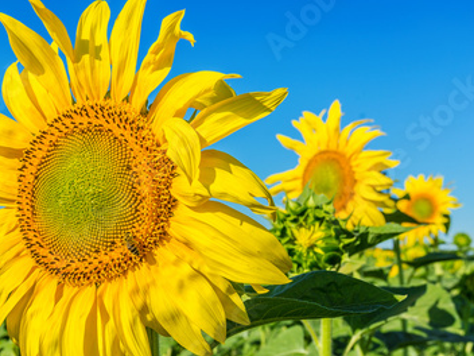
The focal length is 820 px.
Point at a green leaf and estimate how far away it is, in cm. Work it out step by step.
Location: (315, 300)
Endpoints: (228, 325), (391, 293)
Size in the image = sqrt((391 - 228)^2 + (325 - 293)^2) = 166 px
True size: about 9.2 cm
Distance = focal length * true size / size in the image = 820 * 9.2 / 166 = 45.4 cm
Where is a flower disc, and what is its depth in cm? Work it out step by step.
Location: (94, 193)
Endpoints: (73, 283), (115, 104)
Size in the image = sqrt((115 - 73)^2 + (283 - 104)^2) = 184 px
True size: about 10.9 cm
Distance = focal length * true size / size in the image = 820 * 10.9 / 184 = 48.6 cm
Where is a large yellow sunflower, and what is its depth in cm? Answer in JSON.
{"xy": [111, 202], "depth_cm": 47.9}
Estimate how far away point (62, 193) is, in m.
0.50
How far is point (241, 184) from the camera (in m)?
0.44
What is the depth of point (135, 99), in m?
0.48
